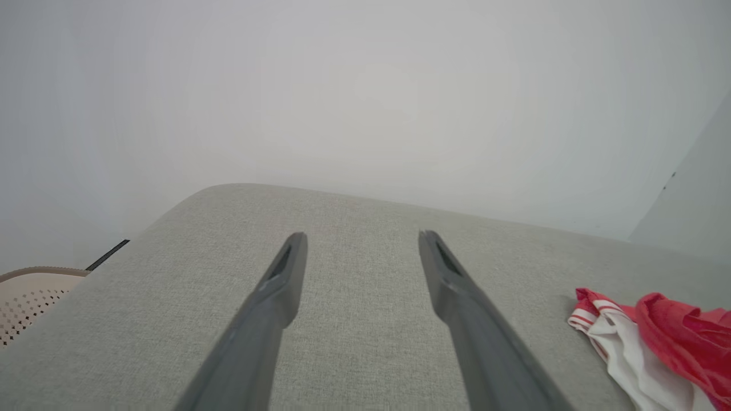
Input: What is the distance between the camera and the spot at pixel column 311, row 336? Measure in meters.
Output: Somewhere near 0.235 m.
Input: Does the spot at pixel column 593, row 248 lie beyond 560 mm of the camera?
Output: no
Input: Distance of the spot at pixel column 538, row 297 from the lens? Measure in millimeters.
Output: That's 296 mm.
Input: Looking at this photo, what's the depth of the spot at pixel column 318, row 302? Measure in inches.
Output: Depth: 10.4 in.
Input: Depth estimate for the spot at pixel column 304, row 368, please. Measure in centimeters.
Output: About 21.3 cm.
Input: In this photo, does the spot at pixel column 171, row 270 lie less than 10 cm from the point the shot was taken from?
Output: no
